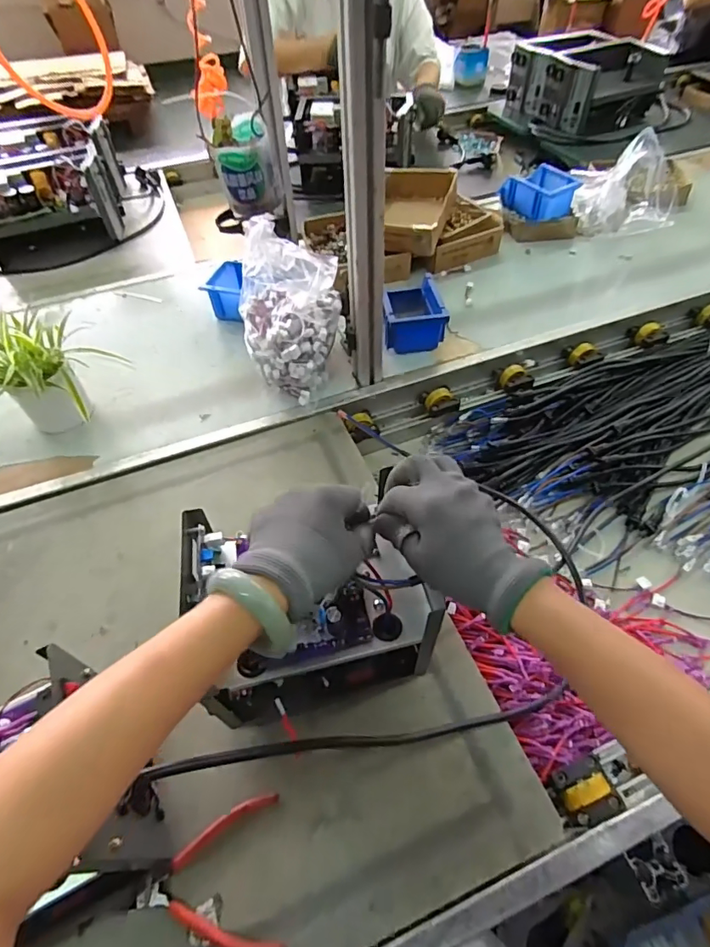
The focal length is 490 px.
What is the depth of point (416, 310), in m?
0.82
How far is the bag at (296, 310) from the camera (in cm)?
75.7
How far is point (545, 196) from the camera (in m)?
1.04
